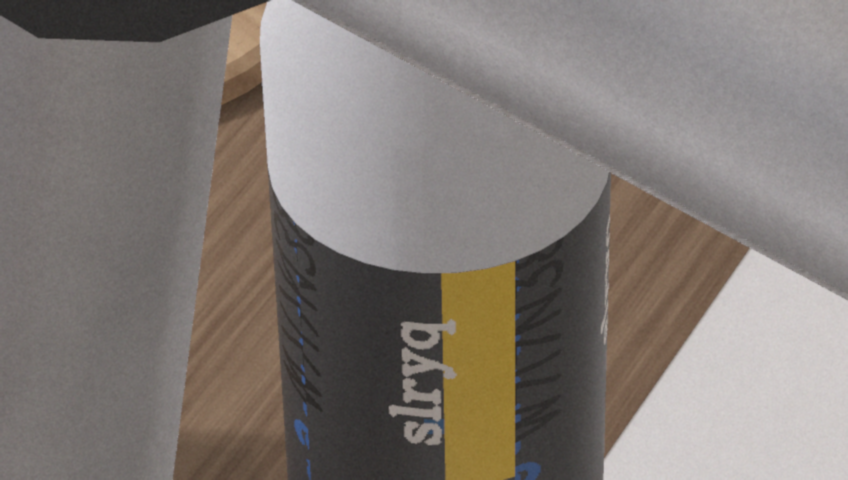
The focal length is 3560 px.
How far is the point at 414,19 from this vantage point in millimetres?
424

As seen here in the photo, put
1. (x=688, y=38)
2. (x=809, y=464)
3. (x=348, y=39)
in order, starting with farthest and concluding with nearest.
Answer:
(x=809, y=464)
(x=348, y=39)
(x=688, y=38)

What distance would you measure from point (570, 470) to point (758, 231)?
1.355ft

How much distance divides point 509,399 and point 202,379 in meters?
0.18

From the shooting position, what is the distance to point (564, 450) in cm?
81.6

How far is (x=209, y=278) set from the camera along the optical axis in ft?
3.21

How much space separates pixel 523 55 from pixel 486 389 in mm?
376

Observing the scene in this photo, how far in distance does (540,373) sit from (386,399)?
3.5 centimetres

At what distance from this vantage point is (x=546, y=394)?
0.80 metres

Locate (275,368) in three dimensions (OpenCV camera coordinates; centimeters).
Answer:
(-4.0, 3.4, 95.3)

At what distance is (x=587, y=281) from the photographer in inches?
31.05

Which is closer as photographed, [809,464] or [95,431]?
[95,431]

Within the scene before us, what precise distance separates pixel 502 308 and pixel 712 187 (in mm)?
360

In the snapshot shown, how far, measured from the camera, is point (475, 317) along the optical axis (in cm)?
77.2

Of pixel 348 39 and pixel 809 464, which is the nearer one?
pixel 348 39

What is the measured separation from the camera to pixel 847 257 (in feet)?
1.33

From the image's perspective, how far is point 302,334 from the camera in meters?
0.80

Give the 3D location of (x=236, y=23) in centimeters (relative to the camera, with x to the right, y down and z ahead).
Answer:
(-5.5, -6.3, 103.6)

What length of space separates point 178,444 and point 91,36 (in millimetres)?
489

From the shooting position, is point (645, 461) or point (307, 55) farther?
point (645, 461)

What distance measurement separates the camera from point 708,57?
40.2 centimetres

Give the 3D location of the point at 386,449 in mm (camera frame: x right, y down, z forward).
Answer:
(-8, 47, 802)

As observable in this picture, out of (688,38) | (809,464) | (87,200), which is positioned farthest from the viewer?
(809,464)
